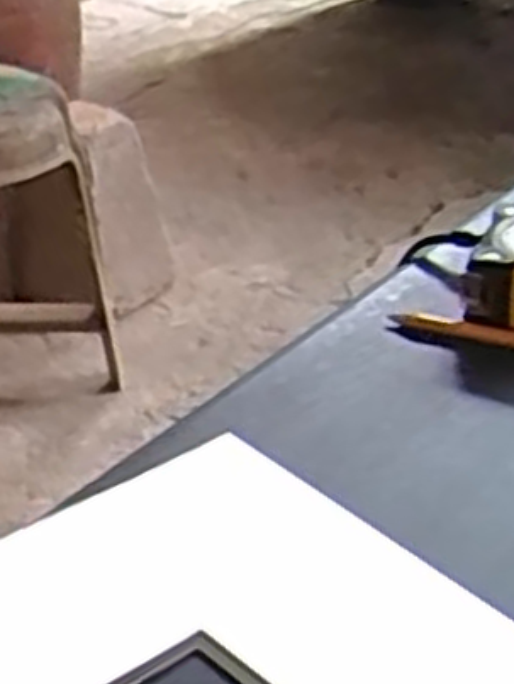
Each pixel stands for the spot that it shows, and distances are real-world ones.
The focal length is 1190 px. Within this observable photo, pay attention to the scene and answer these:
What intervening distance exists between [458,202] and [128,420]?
98.6cm

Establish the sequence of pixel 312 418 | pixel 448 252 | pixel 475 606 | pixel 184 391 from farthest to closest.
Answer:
1. pixel 184 391
2. pixel 448 252
3. pixel 312 418
4. pixel 475 606

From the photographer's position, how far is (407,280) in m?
0.586

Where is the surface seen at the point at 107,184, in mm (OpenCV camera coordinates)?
(-238, -251, 1975)

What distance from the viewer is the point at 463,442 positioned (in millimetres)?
473

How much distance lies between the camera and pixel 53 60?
6.684 feet

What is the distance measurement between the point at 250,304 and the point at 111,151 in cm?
33.8

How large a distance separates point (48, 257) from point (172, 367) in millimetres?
256

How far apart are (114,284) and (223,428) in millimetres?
1547

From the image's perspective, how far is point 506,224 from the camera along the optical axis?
55.6 centimetres

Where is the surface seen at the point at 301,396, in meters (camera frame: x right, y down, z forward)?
(0.018, 0.023, 0.497)

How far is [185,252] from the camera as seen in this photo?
2.268m

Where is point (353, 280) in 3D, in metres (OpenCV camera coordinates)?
(0.174, -0.109, 2.148)

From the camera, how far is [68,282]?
1.808 metres

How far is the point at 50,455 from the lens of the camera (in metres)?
1.703

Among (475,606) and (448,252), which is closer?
(475,606)

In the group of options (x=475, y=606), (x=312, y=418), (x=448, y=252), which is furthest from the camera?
(x=448, y=252)

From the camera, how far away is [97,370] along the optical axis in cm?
186.8

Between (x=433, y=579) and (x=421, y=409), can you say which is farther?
(x=421, y=409)

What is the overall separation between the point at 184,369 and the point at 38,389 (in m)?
0.230

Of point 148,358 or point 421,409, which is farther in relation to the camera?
point 148,358

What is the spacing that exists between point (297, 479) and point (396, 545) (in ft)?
0.162

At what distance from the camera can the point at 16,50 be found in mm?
1987
